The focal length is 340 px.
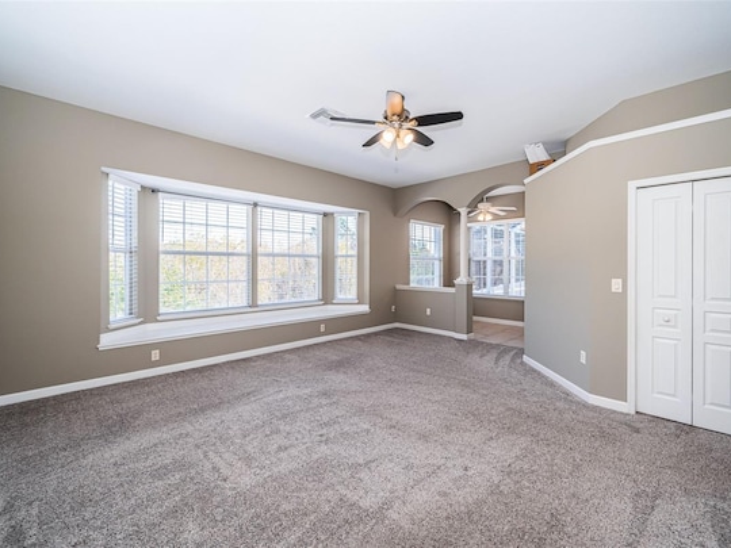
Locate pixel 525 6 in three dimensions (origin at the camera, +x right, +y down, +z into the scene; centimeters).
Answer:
(101, -168, 210)

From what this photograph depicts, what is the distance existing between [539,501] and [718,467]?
137 centimetres

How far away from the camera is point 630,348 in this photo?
118 inches

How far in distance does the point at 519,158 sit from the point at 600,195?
2.12m

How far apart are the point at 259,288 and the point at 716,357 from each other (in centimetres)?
550

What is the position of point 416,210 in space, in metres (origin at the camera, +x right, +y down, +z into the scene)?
(1.21, -1.49, 7.96)

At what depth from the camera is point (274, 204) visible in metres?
5.75

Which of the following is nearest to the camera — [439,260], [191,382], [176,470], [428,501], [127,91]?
[428,501]

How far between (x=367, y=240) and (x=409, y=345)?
2.18 meters

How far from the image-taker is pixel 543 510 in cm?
180

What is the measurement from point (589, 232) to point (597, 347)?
3.69 ft

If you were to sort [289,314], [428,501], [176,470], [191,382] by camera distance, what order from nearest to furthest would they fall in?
[428,501], [176,470], [191,382], [289,314]

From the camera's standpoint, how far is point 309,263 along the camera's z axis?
20.9ft

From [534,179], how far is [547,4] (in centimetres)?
250

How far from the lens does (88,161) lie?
370 cm

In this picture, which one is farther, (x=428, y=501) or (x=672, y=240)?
(x=672, y=240)

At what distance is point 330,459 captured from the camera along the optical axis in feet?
7.71

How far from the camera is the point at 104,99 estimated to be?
137 inches

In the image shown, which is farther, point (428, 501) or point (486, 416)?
point (486, 416)

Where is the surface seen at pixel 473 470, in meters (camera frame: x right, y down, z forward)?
(0.70, 1.26, 2.17)

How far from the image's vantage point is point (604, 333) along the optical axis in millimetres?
3153

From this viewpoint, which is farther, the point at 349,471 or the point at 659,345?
the point at 659,345

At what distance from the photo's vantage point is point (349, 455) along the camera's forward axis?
2392 millimetres
